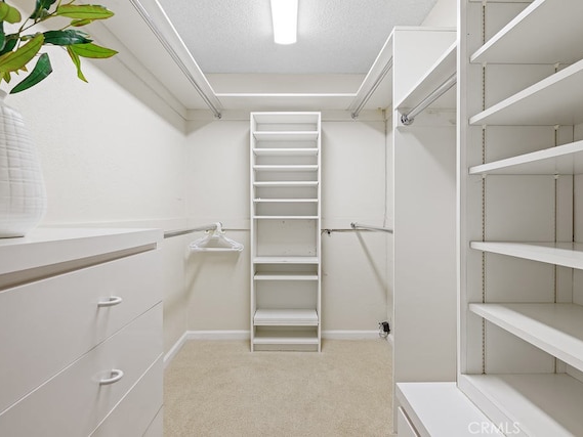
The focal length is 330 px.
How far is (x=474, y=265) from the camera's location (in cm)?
105

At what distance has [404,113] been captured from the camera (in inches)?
73.1

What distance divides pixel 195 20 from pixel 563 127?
2.30 meters

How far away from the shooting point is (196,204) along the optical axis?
3.22 meters

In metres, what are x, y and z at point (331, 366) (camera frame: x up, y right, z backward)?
(-1.16, 0.31, -2.60)

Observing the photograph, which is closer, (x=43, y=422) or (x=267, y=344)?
(x=43, y=422)

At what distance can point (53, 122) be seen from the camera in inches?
54.6

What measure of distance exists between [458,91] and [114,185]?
1.72m

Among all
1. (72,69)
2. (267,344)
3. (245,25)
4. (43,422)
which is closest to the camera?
(43,422)

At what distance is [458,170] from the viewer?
3.50 ft

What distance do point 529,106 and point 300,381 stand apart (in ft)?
7.05

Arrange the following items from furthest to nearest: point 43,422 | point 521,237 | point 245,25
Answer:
point 245,25 → point 521,237 → point 43,422

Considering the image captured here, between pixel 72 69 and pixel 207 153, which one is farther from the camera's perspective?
pixel 207 153

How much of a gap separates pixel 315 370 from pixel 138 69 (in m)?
2.44

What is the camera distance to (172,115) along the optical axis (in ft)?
9.26

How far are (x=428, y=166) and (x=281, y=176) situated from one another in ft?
5.20

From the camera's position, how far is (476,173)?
1.03m

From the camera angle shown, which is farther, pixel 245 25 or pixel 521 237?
pixel 245 25

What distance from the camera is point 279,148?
305cm

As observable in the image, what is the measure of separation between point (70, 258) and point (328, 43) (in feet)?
8.36

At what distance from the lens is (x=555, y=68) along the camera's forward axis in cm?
104

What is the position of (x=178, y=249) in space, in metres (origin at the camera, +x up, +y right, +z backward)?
(-0.27, -0.99, -2.92)

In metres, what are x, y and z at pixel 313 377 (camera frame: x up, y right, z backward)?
(-1.16, 0.16, -2.43)
